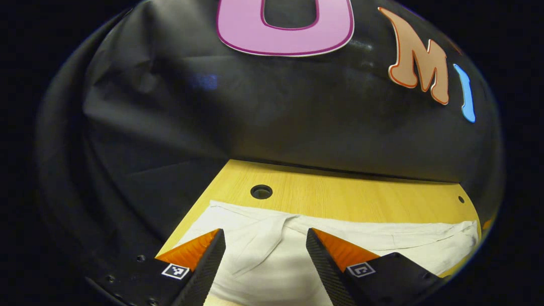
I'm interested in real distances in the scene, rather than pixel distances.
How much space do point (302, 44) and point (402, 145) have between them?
0.30m

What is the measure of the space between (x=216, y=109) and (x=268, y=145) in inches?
5.23

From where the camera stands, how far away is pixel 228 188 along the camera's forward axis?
0.29 meters

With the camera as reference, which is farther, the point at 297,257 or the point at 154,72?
the point at 154,72

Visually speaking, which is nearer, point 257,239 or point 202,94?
point 257,239

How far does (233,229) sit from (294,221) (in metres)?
0.09

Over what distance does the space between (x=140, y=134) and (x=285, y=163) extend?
0.35 m

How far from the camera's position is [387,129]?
0.26 metres

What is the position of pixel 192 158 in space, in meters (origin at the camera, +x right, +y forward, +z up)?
(-0.188, 0.350, -0.012)

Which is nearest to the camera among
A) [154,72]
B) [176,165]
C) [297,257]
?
[297,257]

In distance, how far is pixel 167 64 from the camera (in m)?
0.22

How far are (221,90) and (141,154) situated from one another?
0.830 ft

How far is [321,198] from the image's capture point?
278mm

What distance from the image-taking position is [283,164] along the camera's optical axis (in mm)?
374

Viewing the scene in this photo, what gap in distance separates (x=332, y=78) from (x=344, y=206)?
25.4cm

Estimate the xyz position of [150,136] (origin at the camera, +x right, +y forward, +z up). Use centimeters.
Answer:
(-27.4, 28.8, 4.9)

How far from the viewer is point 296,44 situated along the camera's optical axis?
19.9cm

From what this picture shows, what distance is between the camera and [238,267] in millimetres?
146

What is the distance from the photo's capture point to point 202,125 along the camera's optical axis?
12.37 inches

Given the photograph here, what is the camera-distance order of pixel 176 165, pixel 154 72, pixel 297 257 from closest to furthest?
pixel 297 257 < pixel 154 72 < pixel 176 165

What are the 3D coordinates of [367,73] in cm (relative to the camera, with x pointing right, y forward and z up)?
(16.5, 20.9, 15.9)

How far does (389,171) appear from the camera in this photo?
0.32 meters
